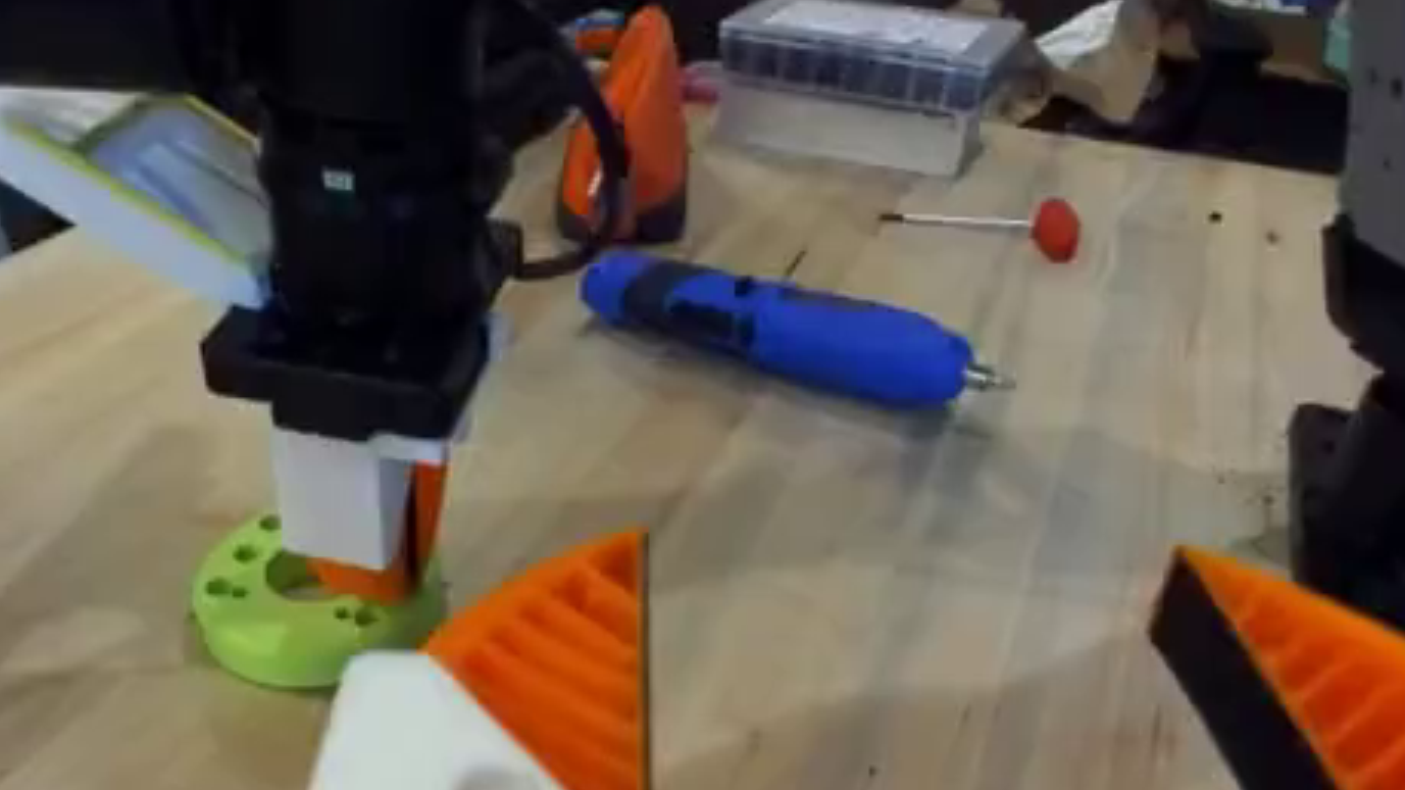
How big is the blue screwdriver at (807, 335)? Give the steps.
Real size: about 23.0 cm
Edges: (582, 279), (1013, 387)
Apparent size = sqrt((1013 - 582)^2 + (387 - 279)^2) = 444 px
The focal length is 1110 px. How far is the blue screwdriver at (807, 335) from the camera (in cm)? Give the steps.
Depth = focal length * real size / apparent size = 1110 * 23.0 / 444 = 57.5 cm
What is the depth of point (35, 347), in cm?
57.4
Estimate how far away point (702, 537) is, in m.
0.465
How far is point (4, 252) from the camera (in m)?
1.387
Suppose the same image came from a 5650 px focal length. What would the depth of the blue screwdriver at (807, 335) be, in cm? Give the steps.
Depth = focal length * real size / apparent size = 5650 * 23.0 / 444 = 292.7 cm
